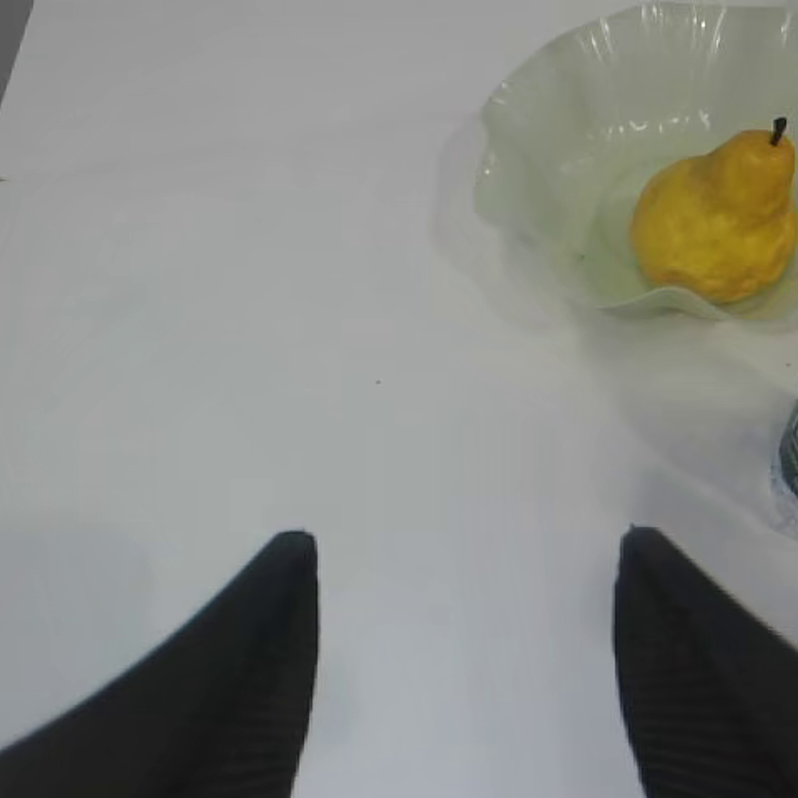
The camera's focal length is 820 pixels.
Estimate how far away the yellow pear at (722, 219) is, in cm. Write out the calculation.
Real size ≈ 6.7 cm
Endpoints: (699, 156), (750, 295)
Size in pixels = √((750 - 699)² + (295 - 156)²) = 148 px
Distance from the camera = focal length · real size / size in pixels = 820 · 6.7 / 148 = 37.1 cm
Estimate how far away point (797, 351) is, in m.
0.383
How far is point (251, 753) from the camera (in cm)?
8.6
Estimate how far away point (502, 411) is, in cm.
38.2
